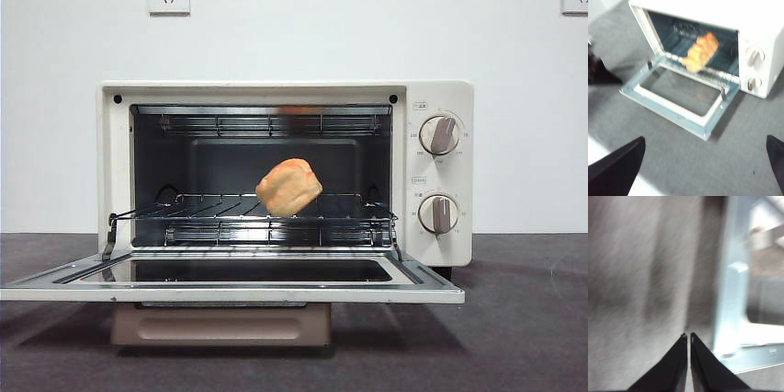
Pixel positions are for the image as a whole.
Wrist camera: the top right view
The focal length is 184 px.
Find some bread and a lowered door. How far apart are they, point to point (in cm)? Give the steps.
Bread: pixel (700, 50), depth ≈ 42.6 cm
Lowered door: pixel (674, 114), depth ≈ 44.9 cm
Gap across the image ≈ 16.4 cm
Depth gap = 44.9 - 42.6 = 2.3 cm
Distance = sqrt(gap across the image^2 + depth gap^2) = sqrt(16.4^2 + 2.3^2) = 16.6 cm
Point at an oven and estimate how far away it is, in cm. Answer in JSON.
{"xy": [767, 24], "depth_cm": 31.5}
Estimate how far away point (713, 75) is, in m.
0.504
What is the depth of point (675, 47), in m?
0.599
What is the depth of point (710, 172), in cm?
39.0
